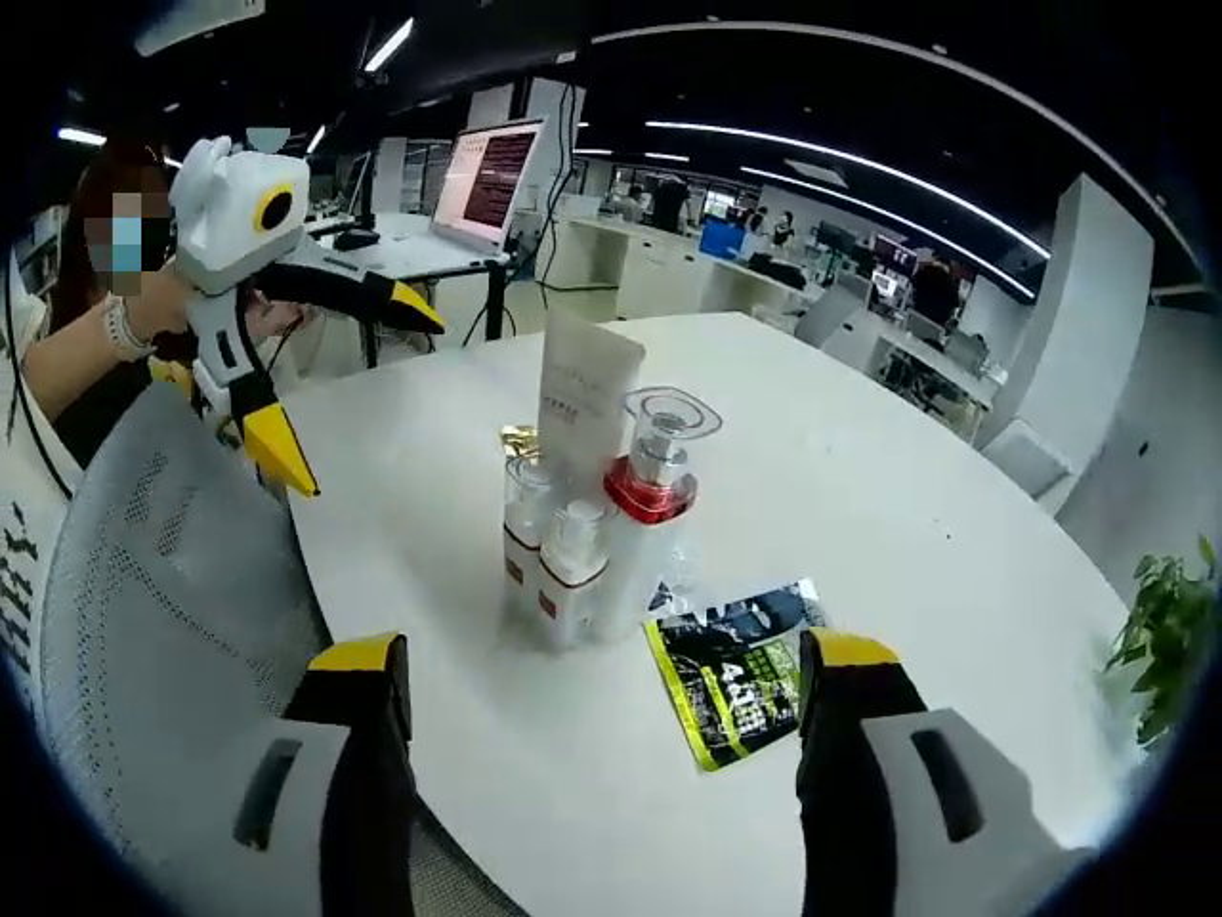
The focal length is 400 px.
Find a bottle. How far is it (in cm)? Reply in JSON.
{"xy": [569, 558], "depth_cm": 18.5}
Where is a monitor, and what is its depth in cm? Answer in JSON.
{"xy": [489, 157], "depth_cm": 54.2}
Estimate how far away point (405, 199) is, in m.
3.88
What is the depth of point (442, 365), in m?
0.52
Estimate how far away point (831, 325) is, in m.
1.71
